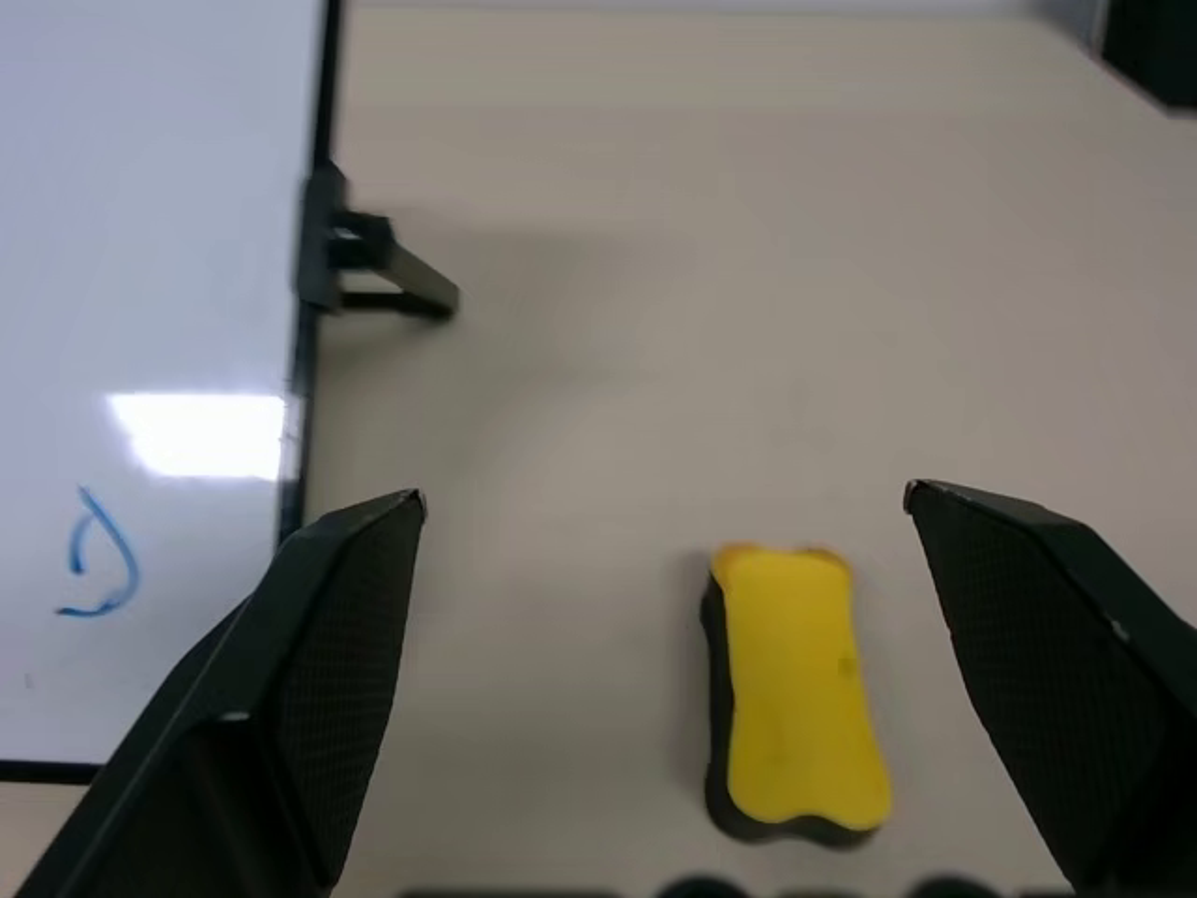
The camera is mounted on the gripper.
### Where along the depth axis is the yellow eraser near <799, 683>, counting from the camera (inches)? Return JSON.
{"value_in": 7.9}

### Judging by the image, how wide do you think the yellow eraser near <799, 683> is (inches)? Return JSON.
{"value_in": 1.7}

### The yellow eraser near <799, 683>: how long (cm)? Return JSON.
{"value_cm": 7.8}

